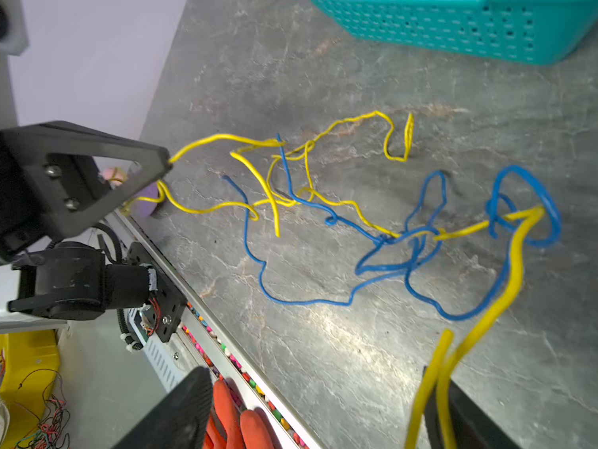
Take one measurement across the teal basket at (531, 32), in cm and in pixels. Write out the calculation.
Actual size ≈ 18.7 cm
Opposite edges: (349, 32), (587, 32)
Size in pixels = 587 - 349 = 238 px
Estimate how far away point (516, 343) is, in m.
0.179
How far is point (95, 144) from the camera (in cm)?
17.0
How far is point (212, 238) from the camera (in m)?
0.378
